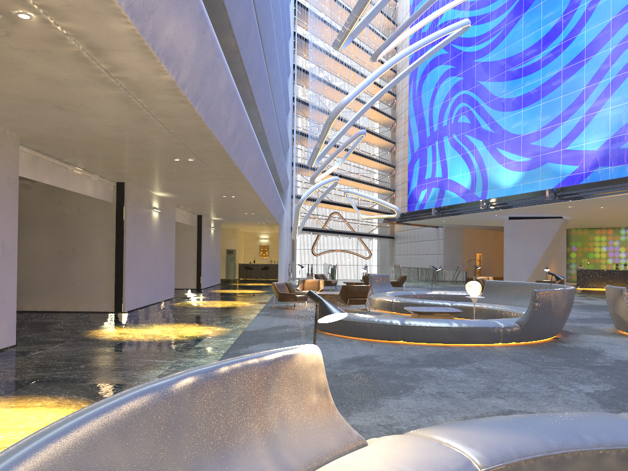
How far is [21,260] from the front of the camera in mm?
14270

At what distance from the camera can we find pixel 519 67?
28.7 meters

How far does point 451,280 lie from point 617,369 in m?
34.7

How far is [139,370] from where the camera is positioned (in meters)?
7.14

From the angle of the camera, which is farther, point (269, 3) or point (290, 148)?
point (290, 148)

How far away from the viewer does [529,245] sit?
31.5 meters

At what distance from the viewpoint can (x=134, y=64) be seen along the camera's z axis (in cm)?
556

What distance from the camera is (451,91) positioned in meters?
35.0

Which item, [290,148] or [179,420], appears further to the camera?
[290,148]

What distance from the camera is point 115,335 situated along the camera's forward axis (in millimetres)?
10188

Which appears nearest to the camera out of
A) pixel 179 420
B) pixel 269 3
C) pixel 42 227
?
pixel 179 420

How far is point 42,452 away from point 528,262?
3260 cm

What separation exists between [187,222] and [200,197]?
5.96 metres

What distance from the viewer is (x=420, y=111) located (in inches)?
1526

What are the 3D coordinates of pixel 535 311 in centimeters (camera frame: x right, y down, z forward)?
(392, 102, 961)

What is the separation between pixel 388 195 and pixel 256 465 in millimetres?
60939

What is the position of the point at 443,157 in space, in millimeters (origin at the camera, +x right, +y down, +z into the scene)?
(8527, -6361, 35731)

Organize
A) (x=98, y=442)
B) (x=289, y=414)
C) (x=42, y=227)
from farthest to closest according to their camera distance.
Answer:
(x=42, y=227) > (x=289, y=414) > (x=98, y=442)

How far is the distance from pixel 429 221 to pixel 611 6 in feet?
59.1

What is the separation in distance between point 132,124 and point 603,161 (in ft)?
71.3

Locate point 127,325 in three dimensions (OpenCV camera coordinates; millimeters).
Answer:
(-3997, 1539, 11635)

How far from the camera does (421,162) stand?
38567 millimetres

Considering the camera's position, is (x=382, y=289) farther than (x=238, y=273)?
No
